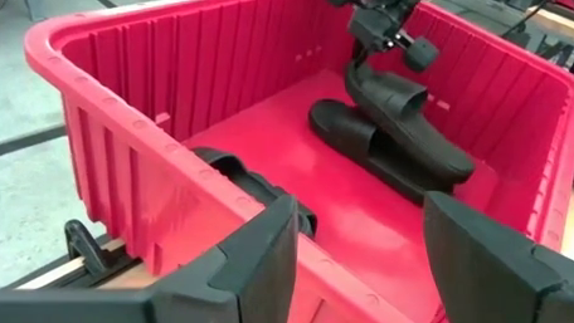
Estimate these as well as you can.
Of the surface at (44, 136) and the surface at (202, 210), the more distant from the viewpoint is the surface at (44, 136).
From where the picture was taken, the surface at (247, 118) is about 65.7 centimetres away.
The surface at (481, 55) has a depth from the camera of 62.2 centimetres.
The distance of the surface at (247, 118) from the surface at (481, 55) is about 39.0 centimetres.
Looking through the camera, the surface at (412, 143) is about 55.6 centimetres away.
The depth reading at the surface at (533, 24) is 180.4 centimetres.
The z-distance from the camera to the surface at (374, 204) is 57.7 centimetres.
